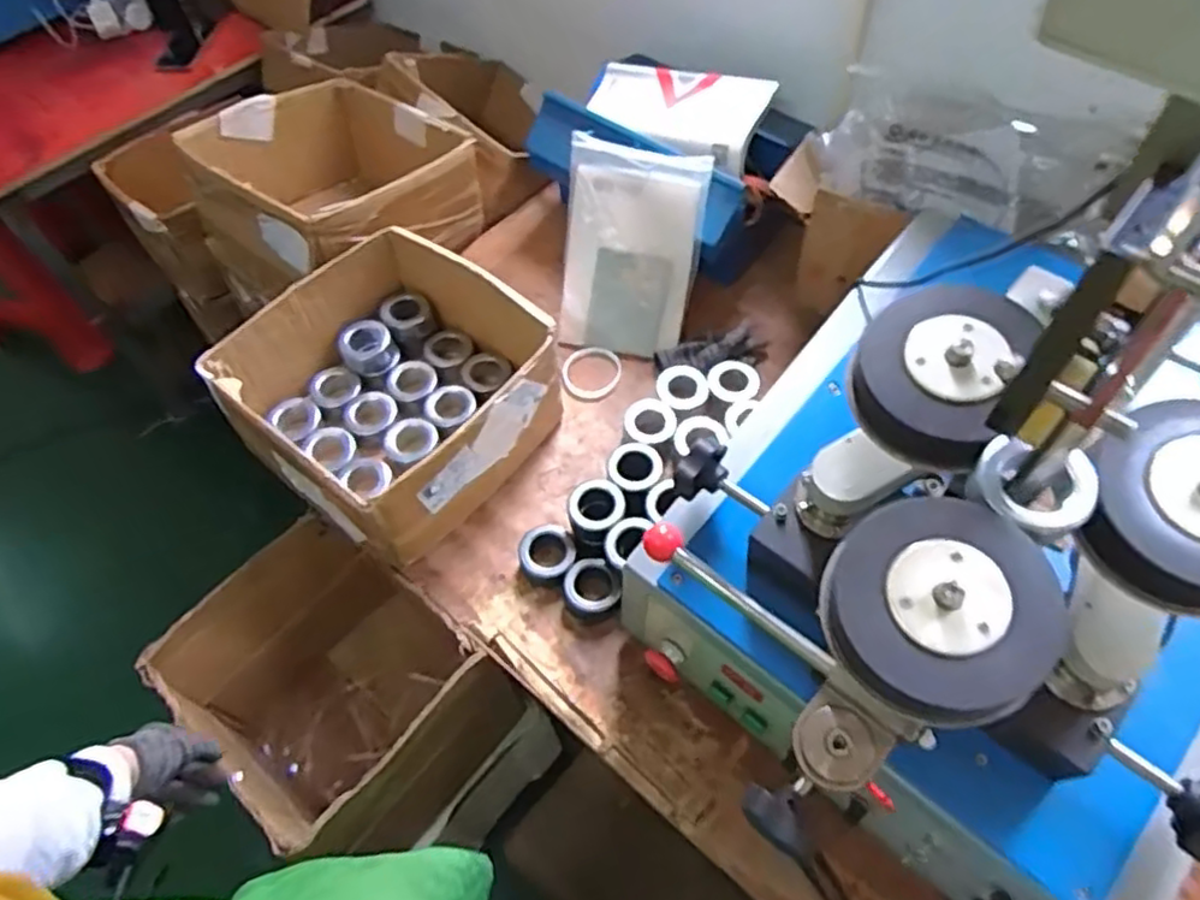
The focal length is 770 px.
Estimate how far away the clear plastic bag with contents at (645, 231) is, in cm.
108.5
